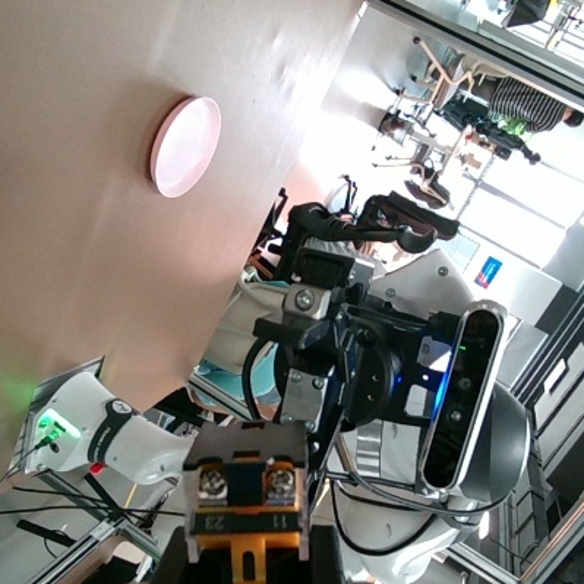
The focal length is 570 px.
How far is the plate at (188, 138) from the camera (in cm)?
98.1
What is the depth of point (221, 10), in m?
0.894
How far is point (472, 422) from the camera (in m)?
0.327
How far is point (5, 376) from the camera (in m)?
0.898
